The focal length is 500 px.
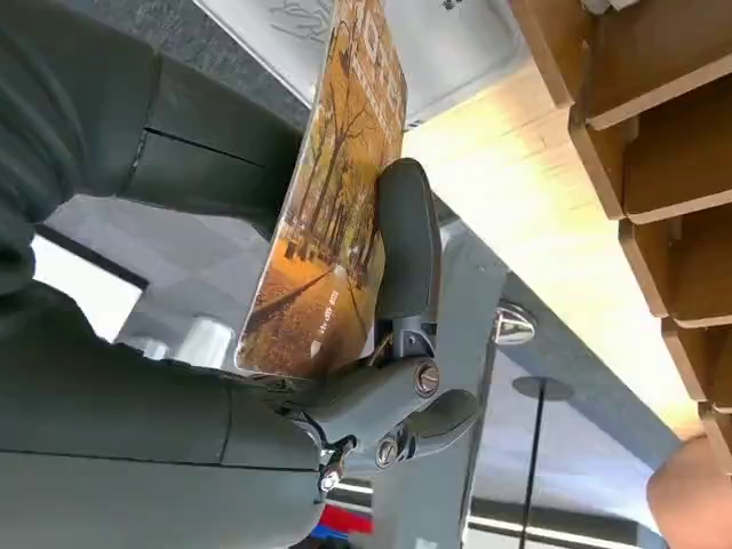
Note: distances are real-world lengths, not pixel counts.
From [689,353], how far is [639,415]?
260.4 cm

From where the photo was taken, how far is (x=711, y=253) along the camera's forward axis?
0.108m

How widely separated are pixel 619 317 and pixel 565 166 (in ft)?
0.425

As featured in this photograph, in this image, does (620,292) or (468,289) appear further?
(468,289)

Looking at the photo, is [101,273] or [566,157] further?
[101,273]

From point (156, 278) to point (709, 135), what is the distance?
274.4cm

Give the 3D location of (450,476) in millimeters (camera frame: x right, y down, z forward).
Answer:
(208, 498, 1209)

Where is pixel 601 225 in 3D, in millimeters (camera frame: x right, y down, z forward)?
(112, -23, 233)

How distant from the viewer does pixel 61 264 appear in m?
2.469

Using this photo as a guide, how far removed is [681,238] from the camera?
11.6cm

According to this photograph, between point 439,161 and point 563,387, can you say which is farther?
point 563,387

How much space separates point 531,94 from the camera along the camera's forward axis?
184 mm

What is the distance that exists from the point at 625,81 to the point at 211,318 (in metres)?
2.951

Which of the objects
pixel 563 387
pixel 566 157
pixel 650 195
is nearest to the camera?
pixel 650 195

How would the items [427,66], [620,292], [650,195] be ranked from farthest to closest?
[620,292]
[427,66]
[650,195]

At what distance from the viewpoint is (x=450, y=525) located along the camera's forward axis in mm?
1161

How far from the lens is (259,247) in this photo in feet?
6.540

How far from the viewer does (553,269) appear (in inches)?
10.65

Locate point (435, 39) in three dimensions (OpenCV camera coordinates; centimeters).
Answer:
(2.0, -6.8, 14.3)

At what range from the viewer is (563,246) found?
0.828 ft

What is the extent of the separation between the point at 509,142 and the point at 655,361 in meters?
0.215

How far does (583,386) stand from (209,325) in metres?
2.008

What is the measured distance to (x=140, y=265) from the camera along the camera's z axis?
8.211 ft
